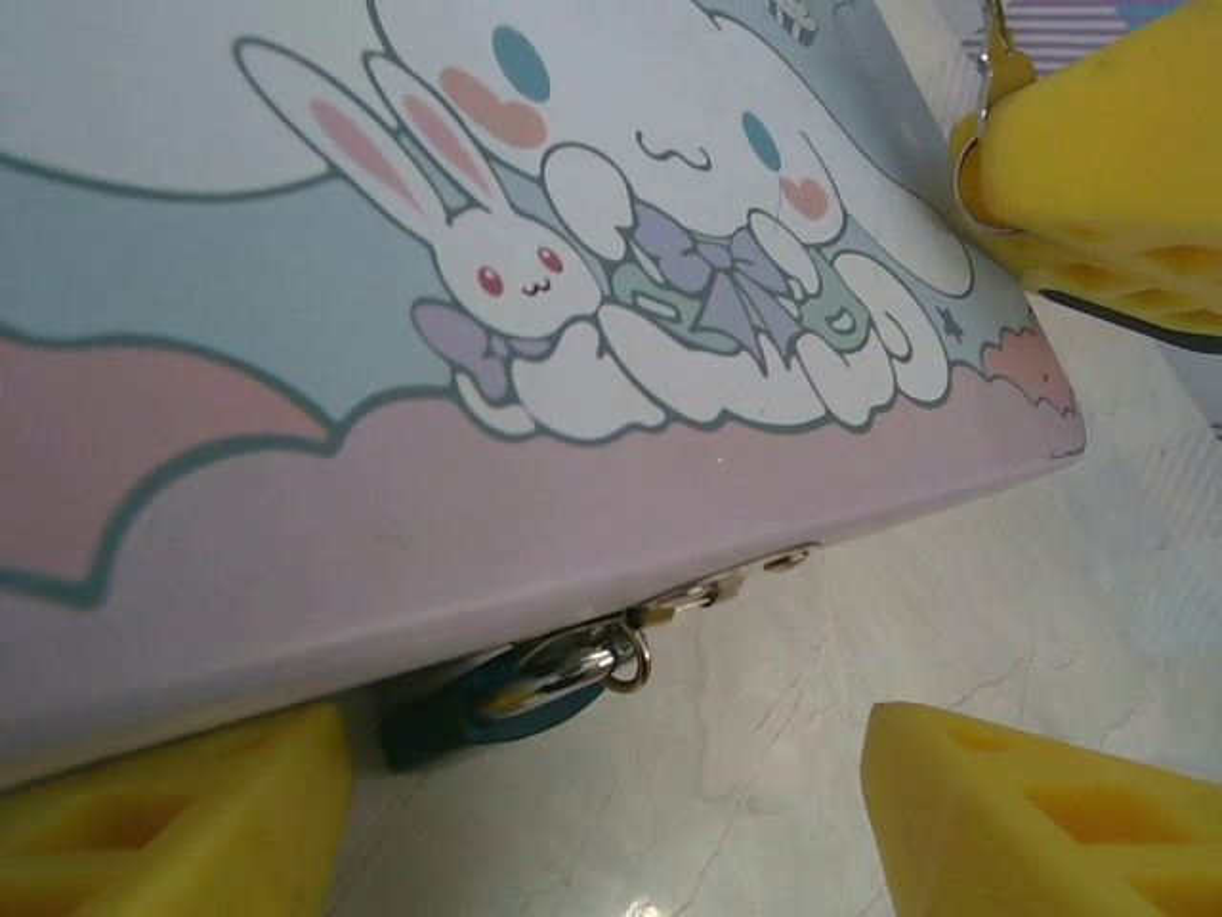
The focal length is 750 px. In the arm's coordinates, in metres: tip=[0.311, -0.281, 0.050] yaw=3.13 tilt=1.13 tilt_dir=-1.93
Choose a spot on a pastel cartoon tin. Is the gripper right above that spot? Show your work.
Pastel cartoon tin: at (382, 459)
Going straight down, the gripper lands at: (481, 781)
Error right in the picture ≈ -0.047 m
Error up in the picture ≈ 0.002 m
Picture right, in the arm's axes = (cos(yaw), sin(yaw)) = (cos(3.13), sin(3.13)) = (-1.000, 0.012)
Picture up, in the arm's axes = (-sin(yaw), cos(yaw)) = (-0.012, -1.000)
Move = error right × picture right + error up × picture up = -0.047 × (-1.000, 0.012) + 0.002 × (-0.012, -1.000) = (0.047, -0.003) m
Goal = tip + move = (0.311, -0.281) + (0.047, -0.003) = (0.358, -0.284) m
Distance to move = √(0.047² + (-0.003)²) = 0.047 m
Lined up (within 0.02 m)? 0.047 ≥ 0.02, so no
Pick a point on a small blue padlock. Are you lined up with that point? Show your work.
Small blue padlock: at (482, 698)
Going straight down, the gripper lands at: (481, 781)
Error right in the picture ≈ -0.014 m
Error up in the picture ≈ 0.005 m
Picture right, in the arm's axes = (cos(yaw), sin(yaw)) = (cos(3.13), sin(3.13)) = (-1.000, 0.012)
Picture up, in the arm's axes = (-sin(yaw), cos(yaw)) = (-0.012, -1.000)
Move = error right × picture right + error up × picture up = -0.014 × (-1.000, 0.012) + 0.005 × (-0.012, -1.000) = (0.014, -0.005) m
Goal = tip + move = (0.311, -0.281) + (0.014, -0.005) = (0.325, -0.286) m
Distance to move = √(0.014² + (-0.005)²) = 0.015 m
Lined up (within 0.02 m)? 0.015 < 0.02, so yes
